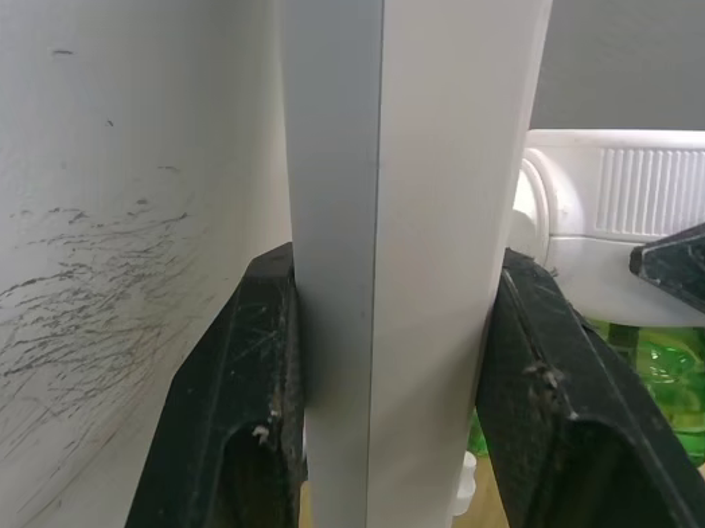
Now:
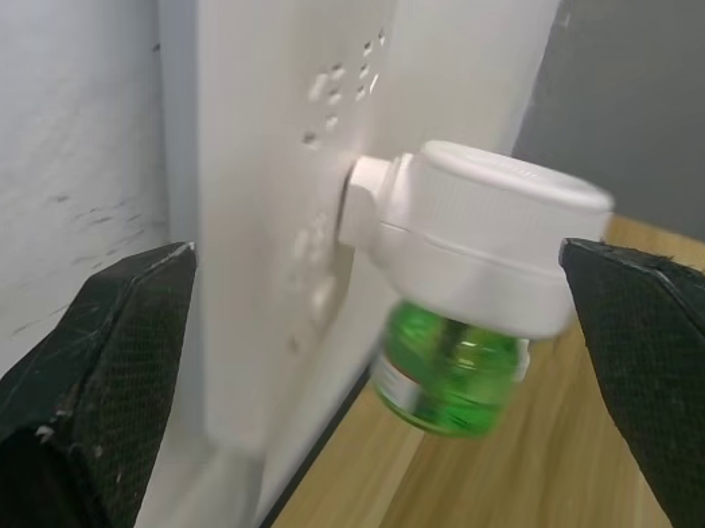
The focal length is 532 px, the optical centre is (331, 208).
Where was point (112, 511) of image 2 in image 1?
on the gripper
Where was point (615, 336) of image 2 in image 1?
on the gripper
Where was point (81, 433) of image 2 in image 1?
on the gripper
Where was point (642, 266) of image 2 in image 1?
on the gripper
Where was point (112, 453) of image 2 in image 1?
on the gripper
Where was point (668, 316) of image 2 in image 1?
on the gripper
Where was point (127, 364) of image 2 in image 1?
on the gripper
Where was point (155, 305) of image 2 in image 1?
on the gripper
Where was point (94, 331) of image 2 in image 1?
on the gripper
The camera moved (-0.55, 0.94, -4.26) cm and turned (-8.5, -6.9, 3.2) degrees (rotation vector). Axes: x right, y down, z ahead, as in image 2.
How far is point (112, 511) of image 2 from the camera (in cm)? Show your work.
Match in image 1: it moves with the camera, so can't triangulate
Depth: about 6.5 cm
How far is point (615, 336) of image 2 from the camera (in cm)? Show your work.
Match in image 1: it moves with the camera, so can't triangulate
Depth: about 8.4 cm
